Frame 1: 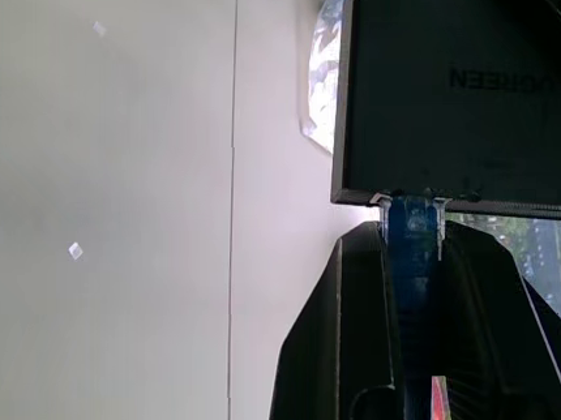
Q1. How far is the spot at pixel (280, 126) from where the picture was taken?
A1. roughly 386mm

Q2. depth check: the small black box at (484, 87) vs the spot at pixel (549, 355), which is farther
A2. the small black box at (484, 87)

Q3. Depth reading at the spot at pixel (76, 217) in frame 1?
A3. roughly 207mm

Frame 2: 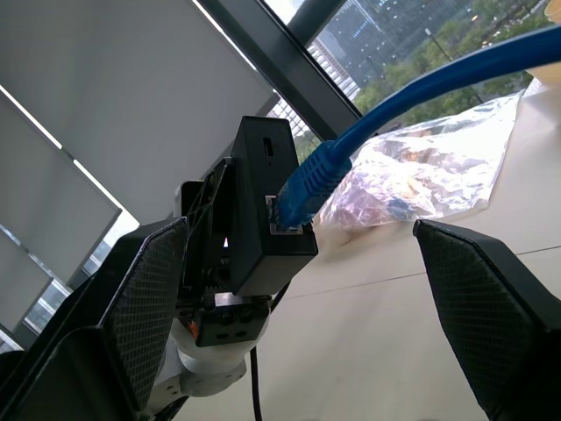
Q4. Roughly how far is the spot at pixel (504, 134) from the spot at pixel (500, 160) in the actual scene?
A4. roughly 48mm

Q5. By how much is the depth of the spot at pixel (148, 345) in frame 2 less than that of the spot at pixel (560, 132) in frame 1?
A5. 26mm

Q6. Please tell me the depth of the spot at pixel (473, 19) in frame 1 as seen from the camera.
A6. roughly 97mm

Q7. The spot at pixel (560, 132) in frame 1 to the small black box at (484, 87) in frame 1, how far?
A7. roughly 19mm

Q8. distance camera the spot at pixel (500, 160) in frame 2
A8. roughly 393mm

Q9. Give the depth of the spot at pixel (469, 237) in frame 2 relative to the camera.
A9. roughly 80mm

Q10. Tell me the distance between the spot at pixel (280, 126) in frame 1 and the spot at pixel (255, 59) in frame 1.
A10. roughly 52mm

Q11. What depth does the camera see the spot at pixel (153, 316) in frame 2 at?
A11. roughly 75mm

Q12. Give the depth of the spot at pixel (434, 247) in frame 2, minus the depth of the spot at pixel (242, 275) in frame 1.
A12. -215mm

